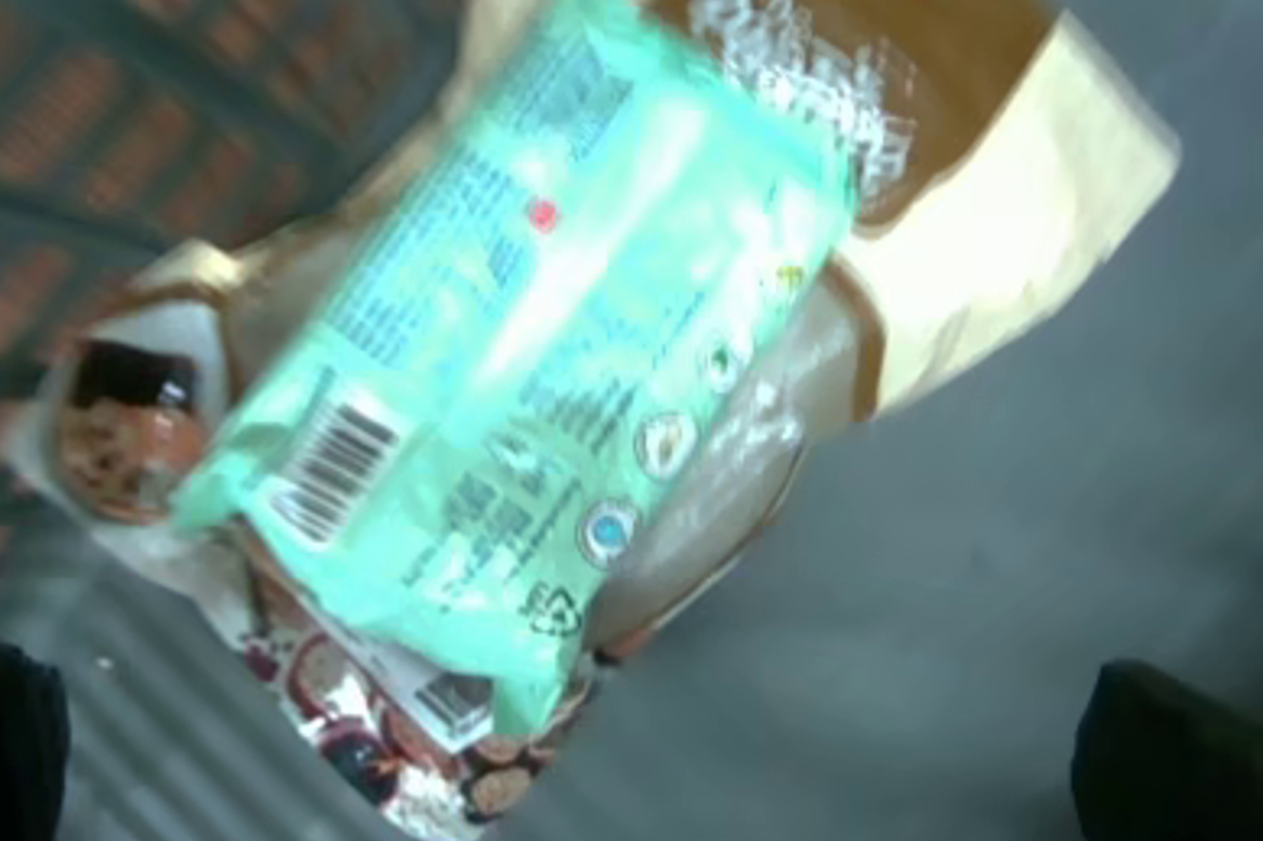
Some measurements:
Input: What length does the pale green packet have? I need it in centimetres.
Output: 12 centimeters
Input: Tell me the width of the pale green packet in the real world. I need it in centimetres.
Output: 7 centimeters
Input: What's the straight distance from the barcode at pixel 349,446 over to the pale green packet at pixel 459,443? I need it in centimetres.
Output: 2 centimeters
